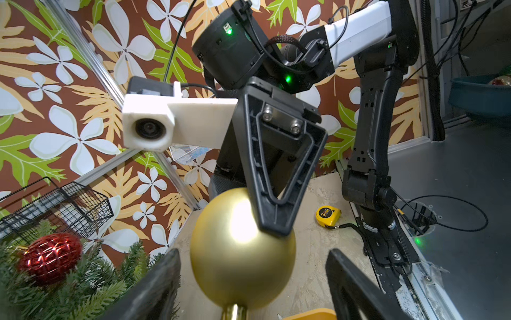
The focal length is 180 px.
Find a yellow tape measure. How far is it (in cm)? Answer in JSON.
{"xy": [327, 214], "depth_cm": 48.8}
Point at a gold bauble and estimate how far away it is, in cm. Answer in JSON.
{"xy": [242, 259], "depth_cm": 7.6}
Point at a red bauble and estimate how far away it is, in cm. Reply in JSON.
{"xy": [52, 256], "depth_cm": 20.9}
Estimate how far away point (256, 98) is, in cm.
11.4
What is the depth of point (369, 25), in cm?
27.1
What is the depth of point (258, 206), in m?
0.083
